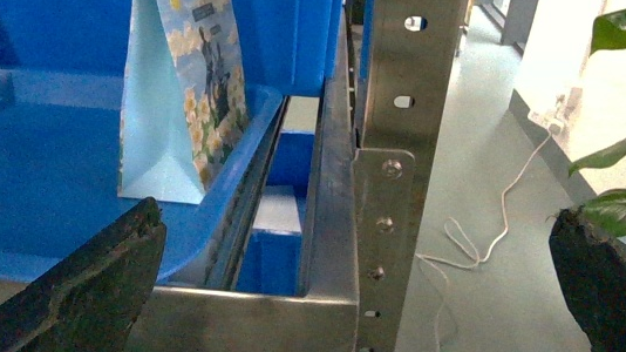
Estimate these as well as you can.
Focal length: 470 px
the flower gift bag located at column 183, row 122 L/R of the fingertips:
left
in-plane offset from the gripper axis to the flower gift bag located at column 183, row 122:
8.6 cm to the left, 6.8 cm down
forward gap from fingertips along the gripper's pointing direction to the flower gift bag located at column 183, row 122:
14.7 cm
